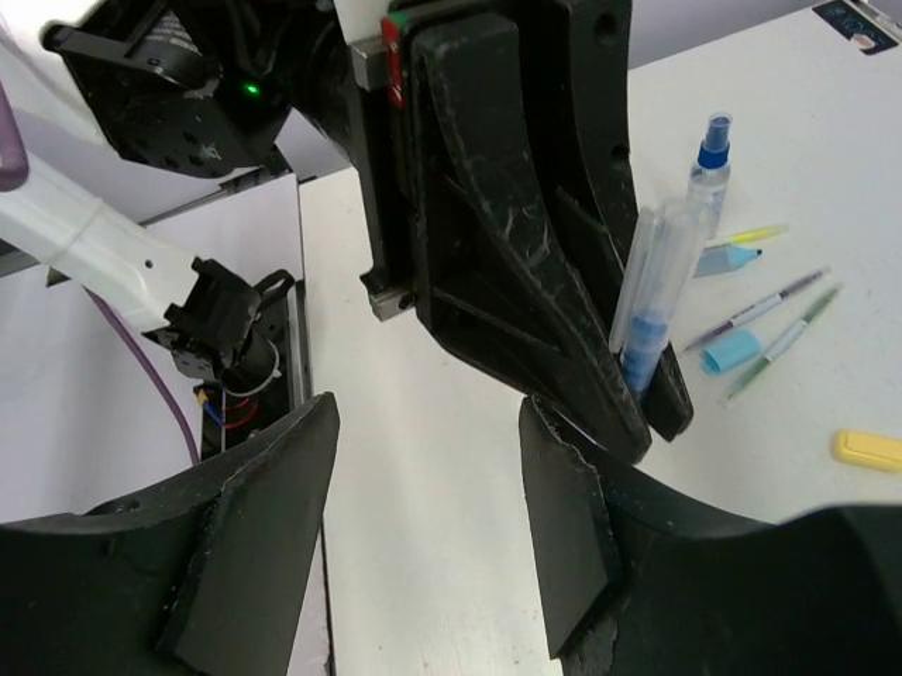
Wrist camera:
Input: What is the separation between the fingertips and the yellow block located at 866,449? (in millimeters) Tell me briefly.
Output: Approximately 385 mm.
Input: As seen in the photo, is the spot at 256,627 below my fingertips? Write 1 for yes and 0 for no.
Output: 1.
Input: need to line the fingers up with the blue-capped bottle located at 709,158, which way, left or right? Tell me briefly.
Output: I'd say right.
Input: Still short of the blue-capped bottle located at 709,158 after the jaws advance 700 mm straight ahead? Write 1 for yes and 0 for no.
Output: 0
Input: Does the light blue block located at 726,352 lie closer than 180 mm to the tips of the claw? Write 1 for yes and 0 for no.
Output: 0
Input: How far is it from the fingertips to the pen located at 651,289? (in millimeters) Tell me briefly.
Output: 64 mm in a straight line.
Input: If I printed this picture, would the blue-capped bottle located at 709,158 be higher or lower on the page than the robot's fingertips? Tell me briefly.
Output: In the picture, the blue-capped bottle located at 709,158 appears higher than the robot's fingertips.
